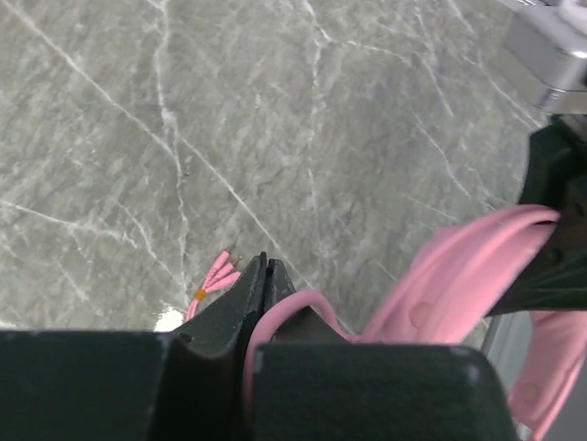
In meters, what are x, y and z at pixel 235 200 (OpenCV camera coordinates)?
(-0.063, -0.022, 0.435)

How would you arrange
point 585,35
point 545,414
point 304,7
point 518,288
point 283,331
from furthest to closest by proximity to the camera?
1. point 304,7
2. point 545,414
3. point 518,288
4. point 585,35
5. point 283,331

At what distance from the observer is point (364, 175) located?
464mm

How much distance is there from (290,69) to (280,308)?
0.429 meters

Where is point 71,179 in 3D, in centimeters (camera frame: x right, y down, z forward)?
(-23.3, -4.3, 41.1)

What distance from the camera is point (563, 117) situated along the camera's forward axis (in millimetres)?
185

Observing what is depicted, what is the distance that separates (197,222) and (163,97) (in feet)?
0.485

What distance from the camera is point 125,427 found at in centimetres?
2.9

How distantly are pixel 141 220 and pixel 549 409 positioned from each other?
37.8 centimetres

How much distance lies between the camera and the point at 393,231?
45.8cm

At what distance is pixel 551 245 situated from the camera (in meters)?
0.194

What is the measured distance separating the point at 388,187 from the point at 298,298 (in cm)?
38.7

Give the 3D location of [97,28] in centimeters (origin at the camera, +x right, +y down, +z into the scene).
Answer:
(-22.3, -21.8, 44.3)

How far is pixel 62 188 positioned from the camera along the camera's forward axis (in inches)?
16.05

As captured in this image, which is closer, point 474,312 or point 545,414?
point 474,312

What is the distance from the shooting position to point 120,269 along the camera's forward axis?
403 millimetres

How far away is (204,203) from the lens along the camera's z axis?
0.429 meters

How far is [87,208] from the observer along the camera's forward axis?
1.340 ft

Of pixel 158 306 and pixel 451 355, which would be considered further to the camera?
pixel 158 306

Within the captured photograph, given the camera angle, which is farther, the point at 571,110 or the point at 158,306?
the point at 158,306

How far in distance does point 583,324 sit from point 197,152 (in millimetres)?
369

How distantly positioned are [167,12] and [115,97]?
0.397ft

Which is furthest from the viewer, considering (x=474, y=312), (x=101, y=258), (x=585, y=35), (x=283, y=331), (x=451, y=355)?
(x=101, y=258)
